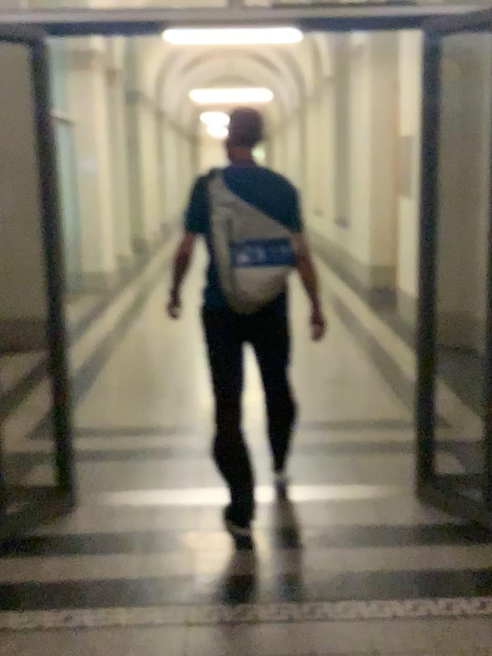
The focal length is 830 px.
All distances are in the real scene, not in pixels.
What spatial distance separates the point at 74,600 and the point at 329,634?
36.3 inches

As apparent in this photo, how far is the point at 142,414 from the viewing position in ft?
16.5

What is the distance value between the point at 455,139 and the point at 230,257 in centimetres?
113

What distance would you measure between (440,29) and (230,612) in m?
2.44

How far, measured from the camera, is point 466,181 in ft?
12.0

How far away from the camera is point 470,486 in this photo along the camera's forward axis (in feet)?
12.1

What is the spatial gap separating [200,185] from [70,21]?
0.92 meters

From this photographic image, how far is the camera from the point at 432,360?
3.81m

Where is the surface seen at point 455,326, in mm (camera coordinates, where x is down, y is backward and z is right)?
(-8, -3745, 948)

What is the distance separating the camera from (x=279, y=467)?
3.62 meters

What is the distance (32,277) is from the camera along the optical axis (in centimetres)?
429

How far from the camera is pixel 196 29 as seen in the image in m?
3.56

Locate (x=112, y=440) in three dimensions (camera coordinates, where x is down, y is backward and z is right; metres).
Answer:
(0.62, -4.62, -0.74)

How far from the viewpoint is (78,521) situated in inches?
144

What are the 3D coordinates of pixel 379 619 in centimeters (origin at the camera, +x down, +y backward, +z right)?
(98, -282, 45)

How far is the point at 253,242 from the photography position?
3.43 metres
